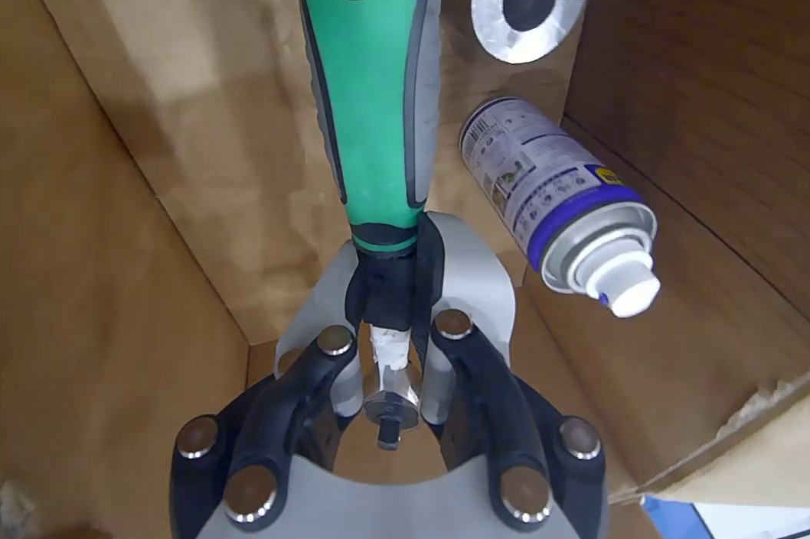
Query: Is the spray can @ (563, 189)'s width bigger than 20 millimetres?
(1) Yes
(2) No
Result: (1)
Query: Estimate the camera's range to the cardboard box @ (731, 12).
(1) 55 millimetres
(2) 345 millimetres
(3) 101 millimetres
(4) 187 millimetres
Result: (3)
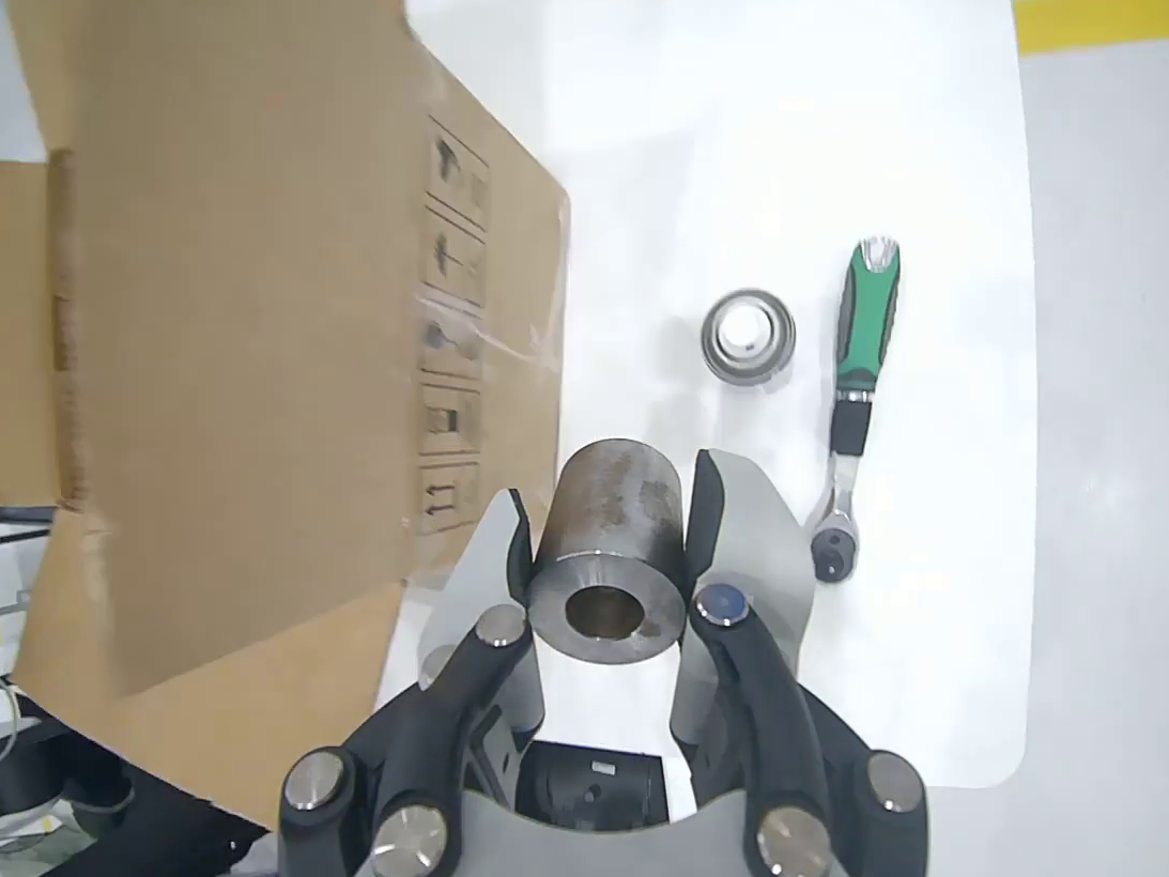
Query: Is the short steel cylinder @ (612, 557)'s width bigger than 10 millimetres?
(1) No
(2) Yes
Result: (2)
Query: Estimate the camera's range to the counter @ (707, 118).
(1) 324 millimetres
(2) 581 millimetres
Result: (1)
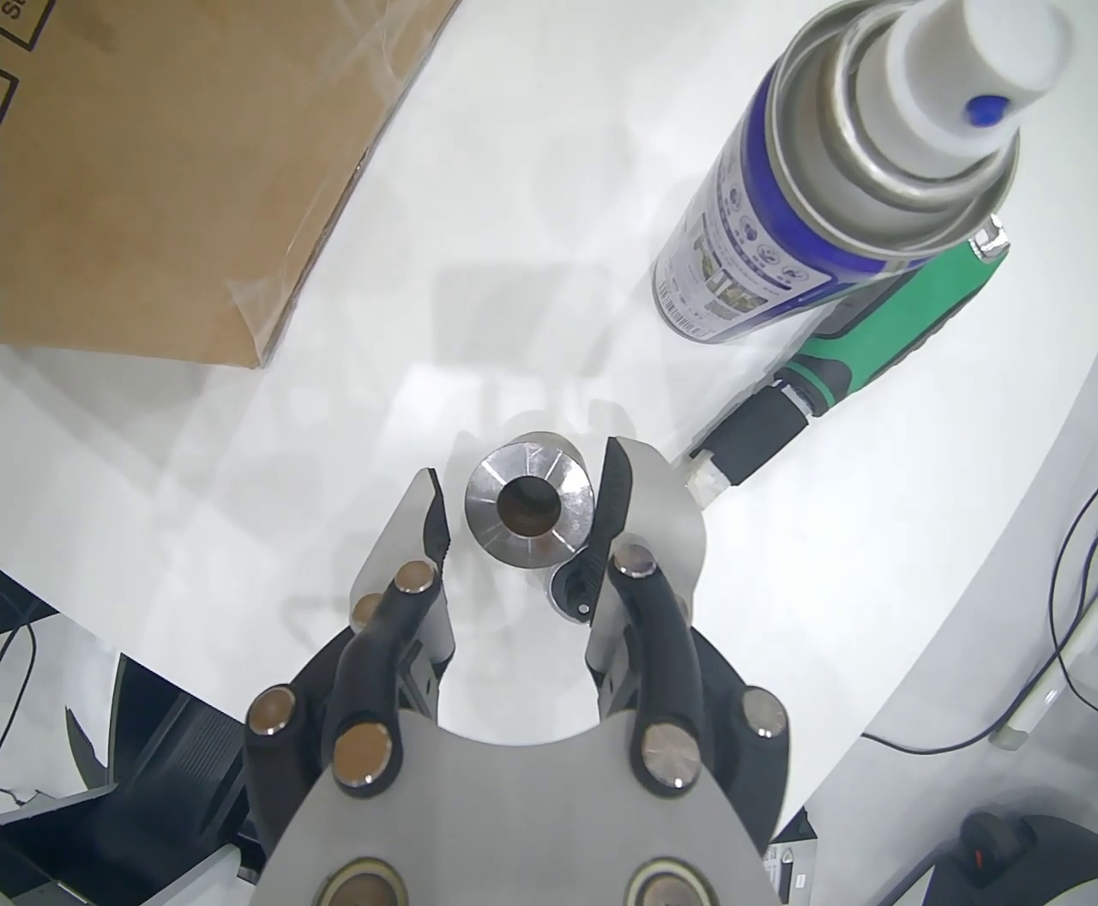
Query: Is the metal cylinder @ (527, 508)'s width bigger than 90 millimetres?
(1) No
(2) Yes
Result: (1)
Query: Estimate the camera's range to the metal cylinder @ (527, 508).
(1) 120 millimetres
(2) 78 millimetres
(3) 183 millimetres
(4) 281 millimetres
Result: (1)
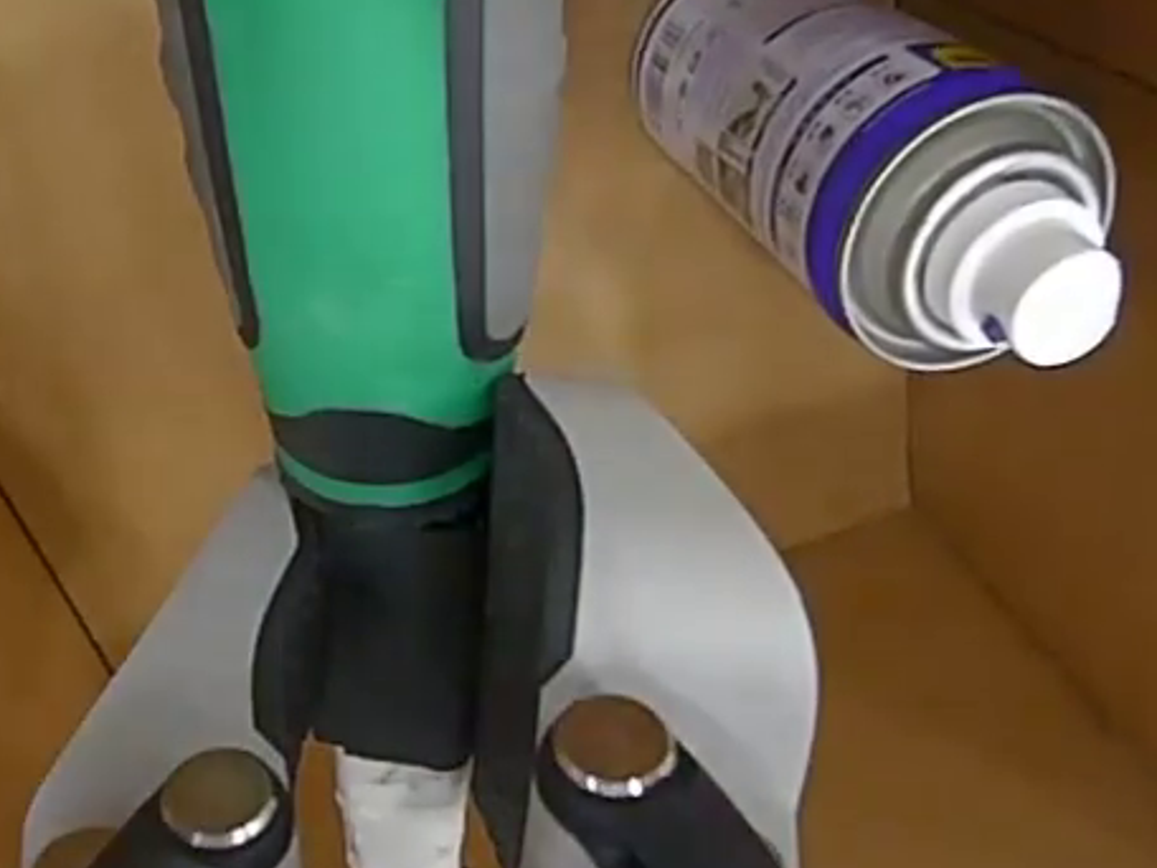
Query: Is the blue-and-white spray can @ (874, 161)'s width bigger than 70 millimetres?
(1) Yes
(2) No
Result: (2)
Query: Estimate the camera's range to the blue-and-white spray can @ (874, 161).
(1) 280 millimetres
(2) 444 millimetres
(3) 111 millimetres
(4) 176 millimetres
Result: (4)
